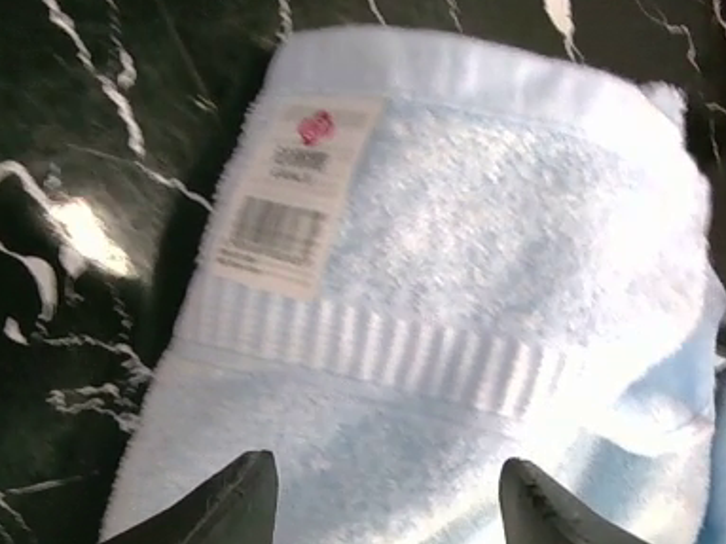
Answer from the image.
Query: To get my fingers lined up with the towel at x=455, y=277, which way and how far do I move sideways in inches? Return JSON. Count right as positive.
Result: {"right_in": 0.5}
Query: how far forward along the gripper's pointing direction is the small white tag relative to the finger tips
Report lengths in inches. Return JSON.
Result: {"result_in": 1.9}
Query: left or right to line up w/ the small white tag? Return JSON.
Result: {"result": "left"}
